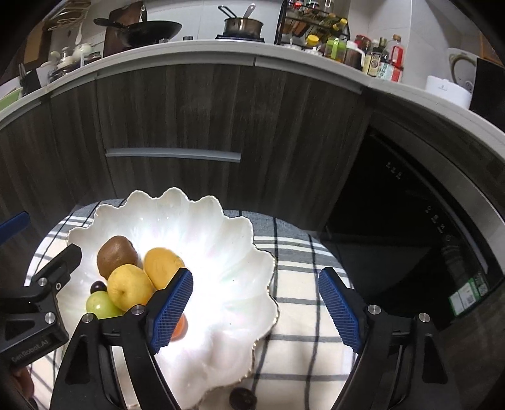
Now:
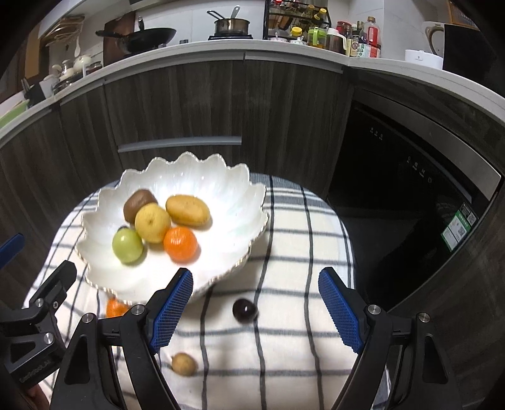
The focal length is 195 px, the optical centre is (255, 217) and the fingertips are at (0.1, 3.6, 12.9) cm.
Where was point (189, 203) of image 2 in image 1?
[174, 267]
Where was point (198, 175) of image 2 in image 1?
[188, 220]
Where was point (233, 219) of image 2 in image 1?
[229, 287]
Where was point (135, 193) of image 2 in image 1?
[110, 241]
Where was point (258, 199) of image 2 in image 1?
[264, 274]
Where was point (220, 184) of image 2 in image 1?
[215, 238]
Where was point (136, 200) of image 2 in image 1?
[110, 253]
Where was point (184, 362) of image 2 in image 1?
out of view
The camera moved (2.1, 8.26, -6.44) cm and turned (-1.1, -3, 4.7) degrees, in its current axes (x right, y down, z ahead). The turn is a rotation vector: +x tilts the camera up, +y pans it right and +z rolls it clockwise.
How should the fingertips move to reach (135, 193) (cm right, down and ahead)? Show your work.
Match in image 1: (110, 241)
Lens distortion: too large to triangulate
Depth by eye: about 27.2 cm
Right of the camera: about -19.4 cm
Down from the camera: about -3.8 cm
Offset = (right, down, depth) - fingertips = (-19.4, -3.8, 27.2) - (0.1, 3.6, 12.9) = (-19.5, -7.4, 14.3) cm
Between the fingers? no
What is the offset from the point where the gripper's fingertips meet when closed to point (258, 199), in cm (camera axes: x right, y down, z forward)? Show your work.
Match in image 1: (264, 274)
Lens distortion: small
Without the rotation = (264, 274) rotated by (1.1, 3, -4.7) degrees = (279, 269)
Parallax in y = 269 - 199 = 70 px
Pixels from centre = 269 - 217 = 52 px
Depth = (focal length * move down - pixels from centre * move ahead) / parallax = (195 * 8.26 - 52 * (-6.44)) / 70 = (1610.7 - (-334.88)) / 70 = 1945.58 / 70 = 27.8 cm
Right of the camera = (x - centre x) * depth / focal length = (258 - 255) * 27.8 / 195 = 0.4 cm
Down from the camera = (y - centre y) * depth / focal length = (199 - 217) * 27.8 / 195 = -2.6 cm
Offset = (right, down, depth) - fingertips = (0.4, -2.6, 27.8) - (0.1, 3.6, 12.9) = (0.3, -6.2, 14.9) cm
Between the fingers? no
